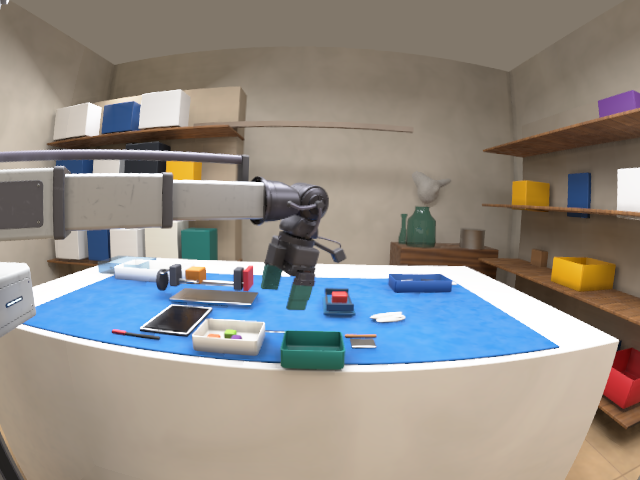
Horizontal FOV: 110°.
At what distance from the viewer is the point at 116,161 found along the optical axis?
2209 millimetres

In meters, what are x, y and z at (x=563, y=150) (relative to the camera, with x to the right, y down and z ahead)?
(1.765, -0.649, 1.906)

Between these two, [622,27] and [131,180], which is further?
[622,27]

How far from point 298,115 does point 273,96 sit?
1.033 feet

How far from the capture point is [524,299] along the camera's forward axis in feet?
3.424

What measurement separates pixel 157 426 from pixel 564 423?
1.035 m

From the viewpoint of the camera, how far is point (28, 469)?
25.85 inches

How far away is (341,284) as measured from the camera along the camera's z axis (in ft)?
4.110

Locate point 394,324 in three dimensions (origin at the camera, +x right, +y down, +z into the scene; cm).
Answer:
(19.4, 22.0, 83.3)

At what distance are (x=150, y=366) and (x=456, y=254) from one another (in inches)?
97.27

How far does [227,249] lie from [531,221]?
2.486 metres

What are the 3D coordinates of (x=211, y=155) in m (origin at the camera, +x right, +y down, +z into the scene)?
(-0.171, -0.133, 0.496)

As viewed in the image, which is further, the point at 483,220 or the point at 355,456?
the point at 483,220

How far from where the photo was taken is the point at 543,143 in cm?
182.9

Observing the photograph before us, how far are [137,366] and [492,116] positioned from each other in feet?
11.845

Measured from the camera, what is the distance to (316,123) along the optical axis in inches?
93.45

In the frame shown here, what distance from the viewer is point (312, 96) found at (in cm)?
298.0

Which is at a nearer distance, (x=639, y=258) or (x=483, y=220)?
(x=639, y=258)

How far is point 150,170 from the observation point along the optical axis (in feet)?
7.131

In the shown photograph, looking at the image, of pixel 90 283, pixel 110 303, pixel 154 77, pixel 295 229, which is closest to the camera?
pixel 295 229

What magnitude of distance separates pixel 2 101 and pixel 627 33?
443.9 centimetres

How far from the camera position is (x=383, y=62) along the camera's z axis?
294.1 cm

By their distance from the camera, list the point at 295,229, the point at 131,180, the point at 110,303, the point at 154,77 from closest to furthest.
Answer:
the point at 131,180
the point at 295,229
the point at 110,303
the point at 154,77
